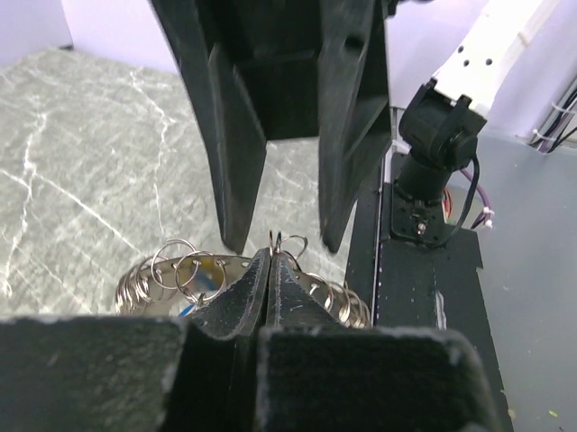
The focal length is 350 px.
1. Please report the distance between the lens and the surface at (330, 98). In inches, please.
5.3 inches
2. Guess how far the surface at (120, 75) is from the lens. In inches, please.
27.4 inches
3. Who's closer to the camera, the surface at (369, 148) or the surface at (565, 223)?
the surface at (369, 148)
